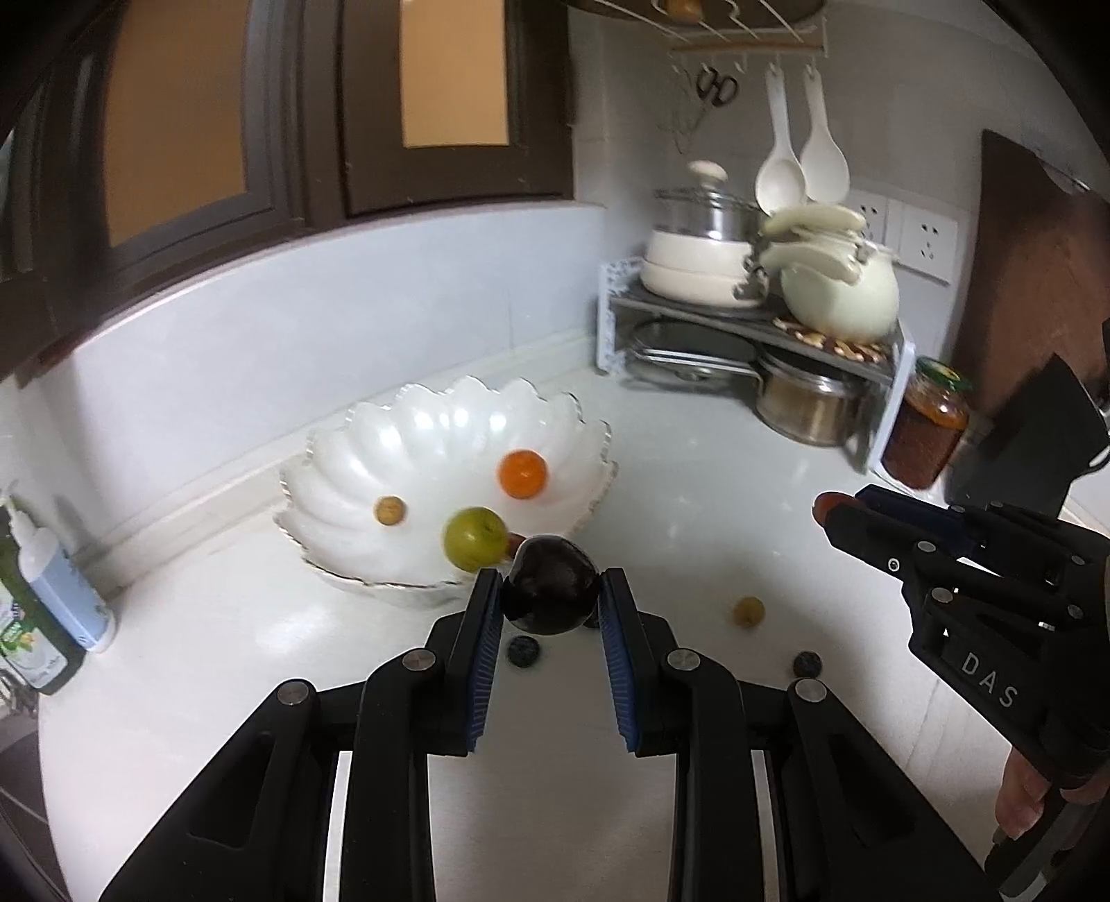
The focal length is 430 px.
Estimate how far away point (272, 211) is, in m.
0.369
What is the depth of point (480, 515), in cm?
30.1
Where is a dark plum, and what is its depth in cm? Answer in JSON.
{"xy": [552, 587], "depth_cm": 11.0}
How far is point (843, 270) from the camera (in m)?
0.303
